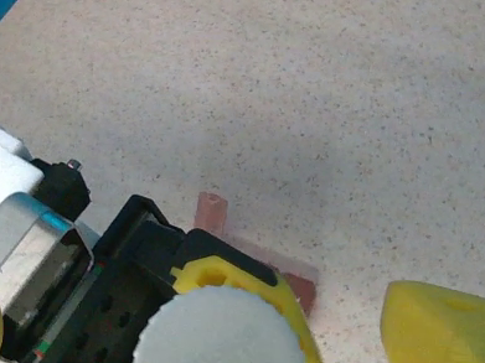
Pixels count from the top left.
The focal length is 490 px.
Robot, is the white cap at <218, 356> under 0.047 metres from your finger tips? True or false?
True
